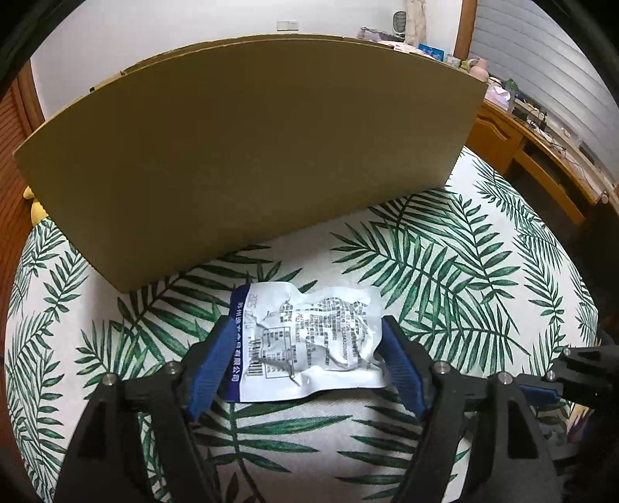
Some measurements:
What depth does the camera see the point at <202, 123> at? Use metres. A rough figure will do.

0.08 m.

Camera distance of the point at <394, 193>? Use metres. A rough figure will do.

0.18 m.

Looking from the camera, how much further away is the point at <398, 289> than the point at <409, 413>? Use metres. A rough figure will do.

0.04 m.

